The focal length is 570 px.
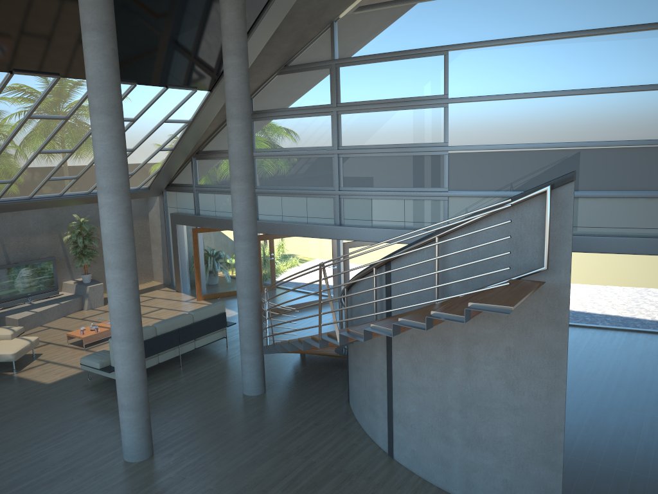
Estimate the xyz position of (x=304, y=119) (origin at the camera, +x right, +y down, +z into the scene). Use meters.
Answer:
(-0.54, -2.84, 12.68)

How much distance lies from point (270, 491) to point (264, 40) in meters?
8.23

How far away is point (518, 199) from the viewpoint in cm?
532

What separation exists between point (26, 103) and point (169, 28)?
109 inches

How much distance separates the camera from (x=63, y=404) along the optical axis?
9175 millimetres

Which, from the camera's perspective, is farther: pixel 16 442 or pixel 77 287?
pixel 77 287

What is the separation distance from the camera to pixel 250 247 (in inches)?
350

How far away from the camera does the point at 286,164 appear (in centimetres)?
1320

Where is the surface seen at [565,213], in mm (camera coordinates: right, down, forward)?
(2166, -303, 5212)

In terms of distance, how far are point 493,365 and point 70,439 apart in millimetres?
5957

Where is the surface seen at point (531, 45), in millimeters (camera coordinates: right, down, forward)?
(3576, -3553, 10083)

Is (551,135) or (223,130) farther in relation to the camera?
(223,130)

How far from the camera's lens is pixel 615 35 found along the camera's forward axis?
31.3ft

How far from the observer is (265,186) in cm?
1368

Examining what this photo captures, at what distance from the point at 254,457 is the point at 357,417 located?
1660 mm

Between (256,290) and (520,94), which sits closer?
(256,290)

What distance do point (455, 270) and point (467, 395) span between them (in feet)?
4.48

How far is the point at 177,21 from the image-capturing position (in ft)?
30.9

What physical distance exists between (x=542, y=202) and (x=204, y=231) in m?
11.2

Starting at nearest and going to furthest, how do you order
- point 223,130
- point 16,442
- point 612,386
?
point 16,442 < point 612,386 < point 223,130

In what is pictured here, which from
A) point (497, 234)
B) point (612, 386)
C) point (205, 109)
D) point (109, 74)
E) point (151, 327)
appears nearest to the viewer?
point (497, 234)

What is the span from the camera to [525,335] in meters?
5.60

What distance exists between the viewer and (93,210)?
1603 centimetres
